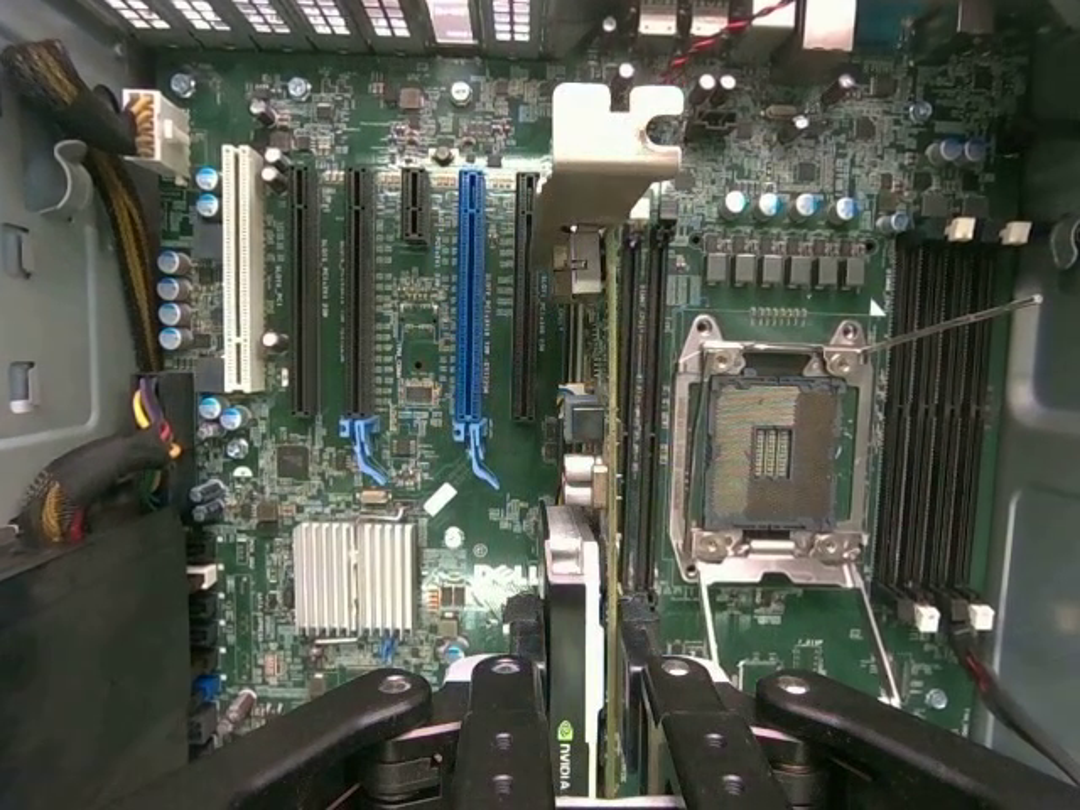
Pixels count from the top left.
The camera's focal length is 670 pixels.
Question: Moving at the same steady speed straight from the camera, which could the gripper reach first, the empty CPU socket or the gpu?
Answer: the gpu

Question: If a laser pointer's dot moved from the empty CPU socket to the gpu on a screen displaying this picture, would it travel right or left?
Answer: left

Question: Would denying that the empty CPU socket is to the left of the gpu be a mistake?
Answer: no

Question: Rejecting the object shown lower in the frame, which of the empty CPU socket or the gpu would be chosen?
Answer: the empty CPU socket

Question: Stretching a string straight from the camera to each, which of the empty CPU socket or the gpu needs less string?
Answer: the gpu

